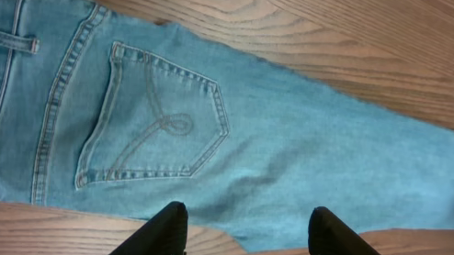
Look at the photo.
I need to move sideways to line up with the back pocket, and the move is 9cm left.
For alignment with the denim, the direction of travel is left.
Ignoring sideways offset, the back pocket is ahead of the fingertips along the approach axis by 20cm.
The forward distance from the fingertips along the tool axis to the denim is 19cm.
